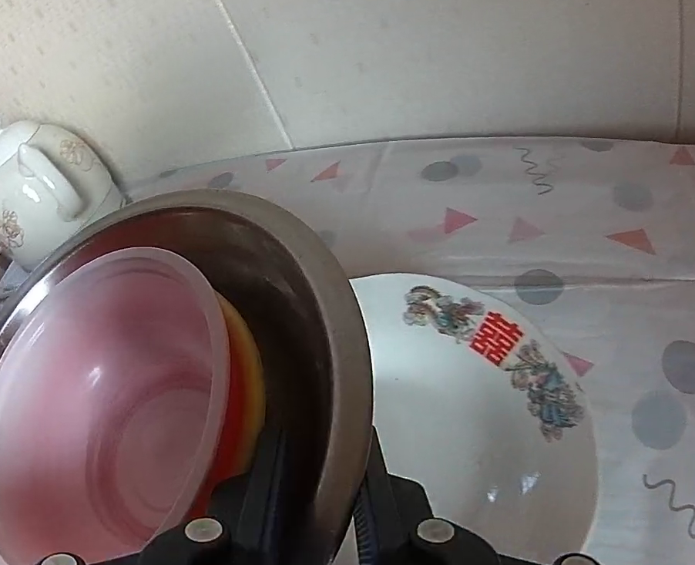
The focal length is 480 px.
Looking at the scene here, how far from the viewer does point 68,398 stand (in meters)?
0.156

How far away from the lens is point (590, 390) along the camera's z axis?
220 millimetres

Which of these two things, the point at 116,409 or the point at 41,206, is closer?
the point at 116,409

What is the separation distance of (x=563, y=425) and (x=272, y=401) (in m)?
0.123

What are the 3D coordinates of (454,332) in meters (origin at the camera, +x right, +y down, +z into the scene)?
(0.052, 0.024, 0.226)

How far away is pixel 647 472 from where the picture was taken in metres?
0.182

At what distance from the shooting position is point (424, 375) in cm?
23.0

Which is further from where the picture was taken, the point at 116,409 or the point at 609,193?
the point at 609,193

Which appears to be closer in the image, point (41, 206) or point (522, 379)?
point (522, 379)

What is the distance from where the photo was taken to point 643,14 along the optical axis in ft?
0.951

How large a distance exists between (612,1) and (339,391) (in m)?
0.386

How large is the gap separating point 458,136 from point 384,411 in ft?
0.982

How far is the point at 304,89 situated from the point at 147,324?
1.101ft

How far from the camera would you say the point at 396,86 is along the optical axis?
0.406 meters

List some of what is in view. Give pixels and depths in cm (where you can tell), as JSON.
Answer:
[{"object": "clear pinkish plastic bowl", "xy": [105, 415]}, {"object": "steel bowl", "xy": [305, 314], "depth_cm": 13.0}, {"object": "white ceramic kettle", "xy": [43, 199], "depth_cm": 39.6}, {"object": "large white plate", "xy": [490, 438], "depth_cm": 19.9}]

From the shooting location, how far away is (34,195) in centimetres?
39.0

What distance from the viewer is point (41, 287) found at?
0.565 feet

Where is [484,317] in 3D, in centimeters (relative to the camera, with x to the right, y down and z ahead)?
(6.5, 1.6, 22.0)
